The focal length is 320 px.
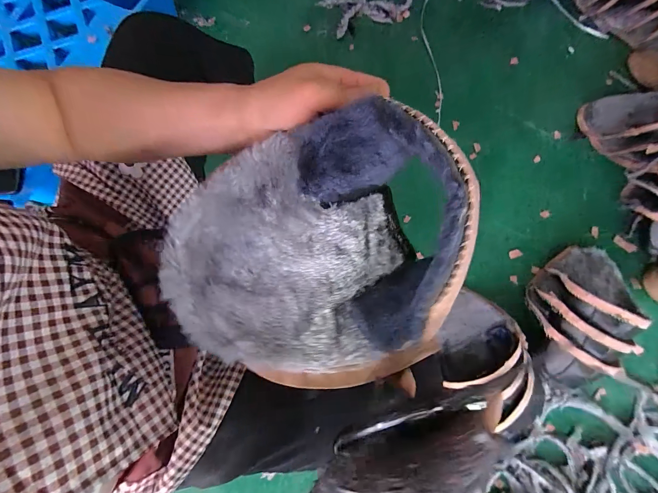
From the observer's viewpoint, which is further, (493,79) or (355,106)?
(493,79)

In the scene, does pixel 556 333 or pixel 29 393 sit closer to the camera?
pixel 29 393

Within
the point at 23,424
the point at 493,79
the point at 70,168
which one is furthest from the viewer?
the point at 493,79

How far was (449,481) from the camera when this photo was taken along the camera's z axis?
0.179 m

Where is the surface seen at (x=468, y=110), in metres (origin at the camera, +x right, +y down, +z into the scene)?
(0.362, -0.352, 0.829)

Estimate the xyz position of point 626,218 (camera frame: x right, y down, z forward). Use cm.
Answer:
(70.1, -6.6, 75.4)

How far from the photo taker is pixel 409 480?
0.603 ft

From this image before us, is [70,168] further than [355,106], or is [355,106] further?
[70,168]

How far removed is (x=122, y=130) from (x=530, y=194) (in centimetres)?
86.1

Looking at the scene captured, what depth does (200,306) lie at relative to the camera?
0.856 ft

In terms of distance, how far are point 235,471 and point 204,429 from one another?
0.203ft

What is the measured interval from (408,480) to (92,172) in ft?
1.473

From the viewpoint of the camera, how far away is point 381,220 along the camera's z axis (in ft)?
0.934

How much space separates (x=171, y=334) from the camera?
33.0 cm

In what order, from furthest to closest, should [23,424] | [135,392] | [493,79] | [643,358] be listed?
1. [493,79]
2. [643,358]
3. [135,392]
4. [23,424]

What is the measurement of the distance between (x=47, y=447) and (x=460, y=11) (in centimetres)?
116.5

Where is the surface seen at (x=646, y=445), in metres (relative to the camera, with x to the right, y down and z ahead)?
(0.667, 0.419, 0.671)

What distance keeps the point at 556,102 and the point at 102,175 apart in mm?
1051

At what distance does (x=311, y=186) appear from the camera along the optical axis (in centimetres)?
23.3

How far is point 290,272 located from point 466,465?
0.569 ft

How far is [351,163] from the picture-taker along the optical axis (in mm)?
229

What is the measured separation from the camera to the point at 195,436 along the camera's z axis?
0.314 metres

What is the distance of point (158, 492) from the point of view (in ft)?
1.026
